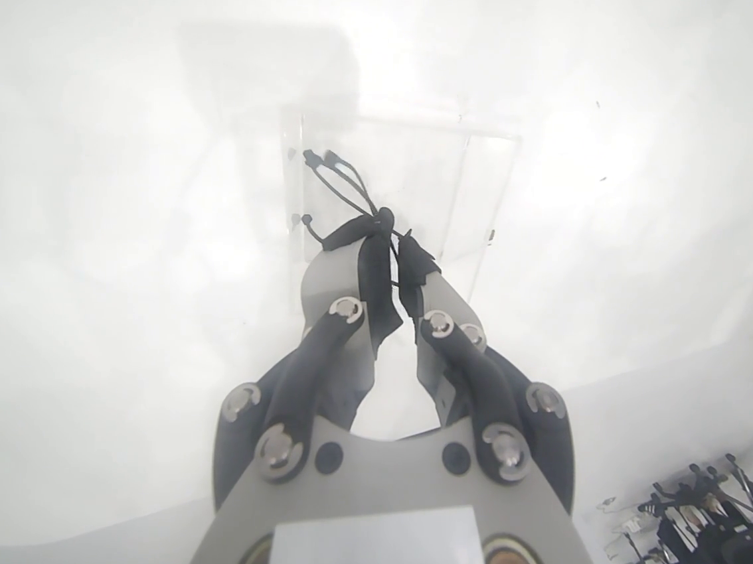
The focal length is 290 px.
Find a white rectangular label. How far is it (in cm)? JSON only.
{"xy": [378, 553], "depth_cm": 4.7}
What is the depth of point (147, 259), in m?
0.160
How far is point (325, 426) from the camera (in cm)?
6.6
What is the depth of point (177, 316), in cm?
18.0
